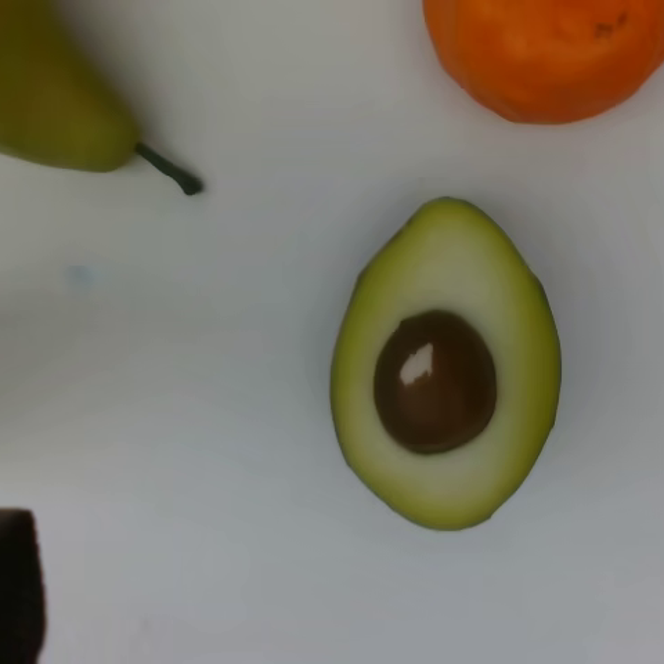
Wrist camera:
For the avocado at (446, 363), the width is 77 millimetres.
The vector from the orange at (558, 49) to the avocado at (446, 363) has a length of 88 millimetres.
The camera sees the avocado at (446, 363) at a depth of 227 millimetres.
